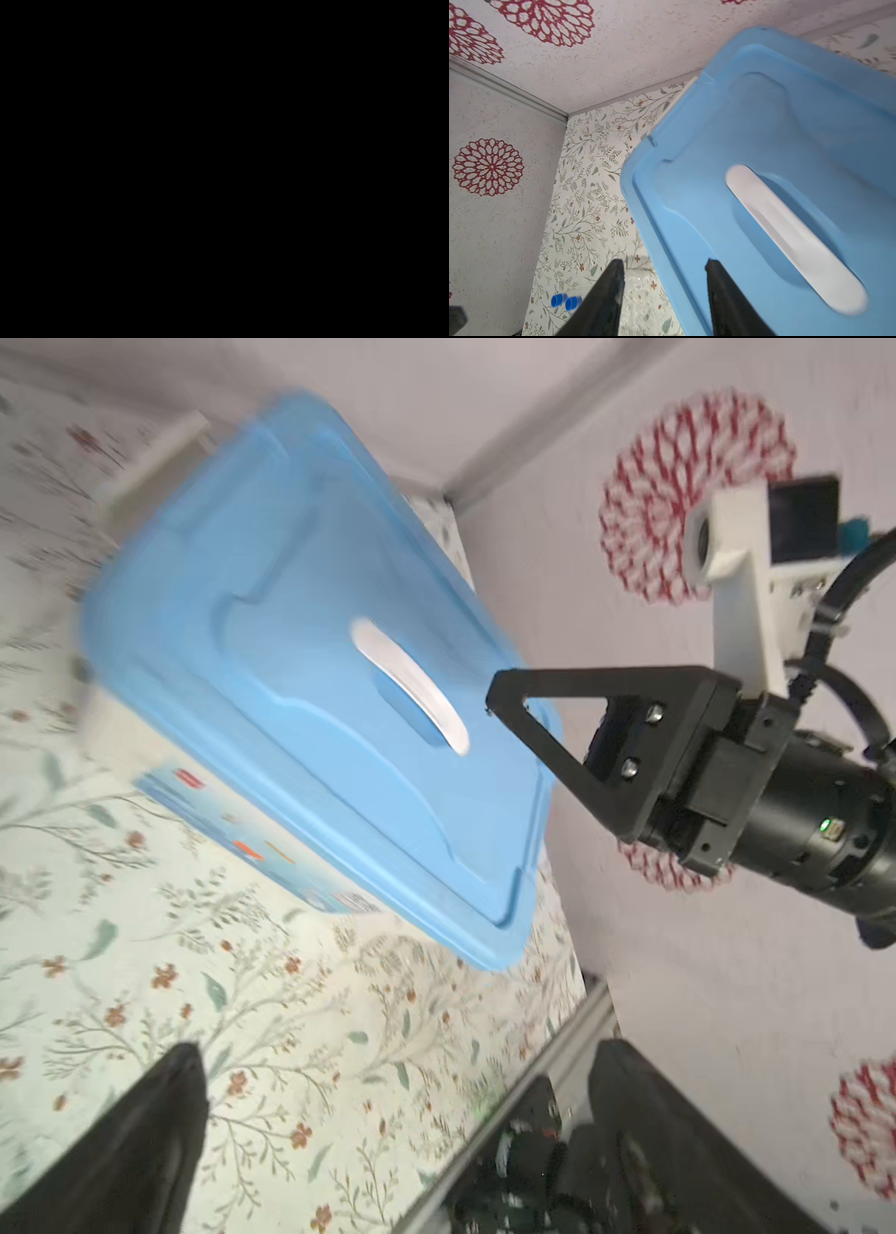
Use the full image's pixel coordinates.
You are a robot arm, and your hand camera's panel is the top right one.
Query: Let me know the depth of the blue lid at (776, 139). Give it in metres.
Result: 0.163 metres
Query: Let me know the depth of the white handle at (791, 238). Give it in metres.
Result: 0.144 metres
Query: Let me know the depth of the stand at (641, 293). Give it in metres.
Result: 0.396 metres
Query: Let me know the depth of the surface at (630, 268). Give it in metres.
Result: 0.425 metres
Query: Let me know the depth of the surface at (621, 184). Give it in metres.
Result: 0.242 metres
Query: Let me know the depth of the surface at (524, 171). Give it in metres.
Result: 0.652 metres
